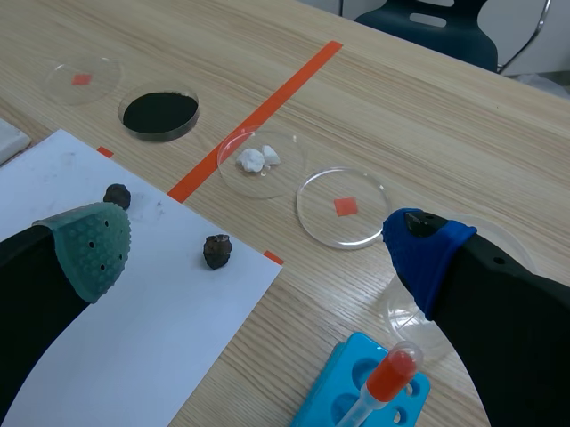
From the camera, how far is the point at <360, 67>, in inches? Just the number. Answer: 18
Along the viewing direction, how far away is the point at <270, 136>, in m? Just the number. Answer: 0.38
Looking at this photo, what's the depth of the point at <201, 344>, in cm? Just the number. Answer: 27
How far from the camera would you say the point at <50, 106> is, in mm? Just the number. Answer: 400
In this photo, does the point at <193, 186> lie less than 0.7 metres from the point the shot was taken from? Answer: Yes
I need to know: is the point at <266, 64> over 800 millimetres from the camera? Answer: No
